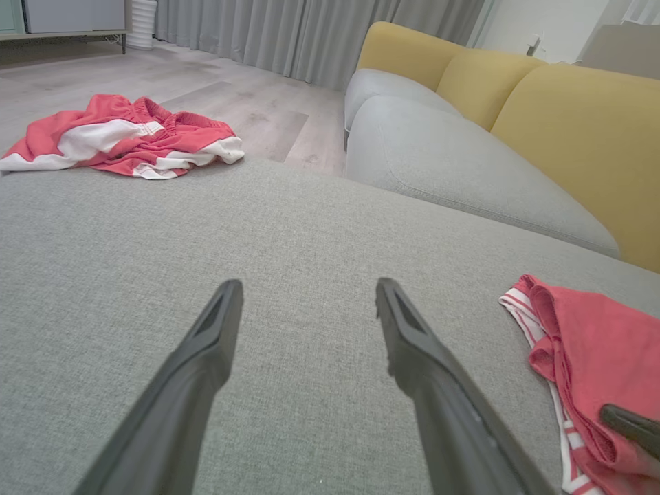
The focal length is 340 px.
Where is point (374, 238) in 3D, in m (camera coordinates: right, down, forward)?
(0.044, -0.008, 0.342)

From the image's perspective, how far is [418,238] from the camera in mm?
371

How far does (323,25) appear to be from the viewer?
329.4 centimetres

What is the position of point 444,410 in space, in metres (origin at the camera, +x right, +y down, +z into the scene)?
(0.023, 0.032, 0.066)

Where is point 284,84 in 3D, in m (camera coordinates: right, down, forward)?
(-0.413, -1.475, 3.062)

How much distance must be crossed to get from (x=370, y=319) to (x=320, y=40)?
12.313 feet

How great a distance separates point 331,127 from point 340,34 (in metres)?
1.708

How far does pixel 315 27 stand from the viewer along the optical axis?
330.6 cm

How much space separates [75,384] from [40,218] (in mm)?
162

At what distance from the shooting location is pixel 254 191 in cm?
36.4

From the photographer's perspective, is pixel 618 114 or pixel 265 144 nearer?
pixel 618 114

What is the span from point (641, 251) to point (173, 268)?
3.051 feet

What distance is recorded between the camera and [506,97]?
1.601 meters

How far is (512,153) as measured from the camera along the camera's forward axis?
3.663 feet

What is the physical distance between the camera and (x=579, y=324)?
0.257 metres

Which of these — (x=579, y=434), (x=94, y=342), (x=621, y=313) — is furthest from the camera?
(x=621, y=313)

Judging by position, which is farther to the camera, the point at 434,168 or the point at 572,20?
the point at 572,20

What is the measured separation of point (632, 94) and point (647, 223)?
408 millimetres

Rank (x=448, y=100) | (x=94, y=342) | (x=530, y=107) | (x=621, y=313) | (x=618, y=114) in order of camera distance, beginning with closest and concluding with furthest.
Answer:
(x=94, y=342)
(x=621, y=313)
(x=618, y=114)
(x=530, y=107)
(x=448, y=100)

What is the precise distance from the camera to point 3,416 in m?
0.143

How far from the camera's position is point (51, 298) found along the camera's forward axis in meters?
0.194

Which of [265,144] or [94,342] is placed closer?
[94,342]

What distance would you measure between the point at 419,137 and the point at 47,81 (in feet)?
5.993
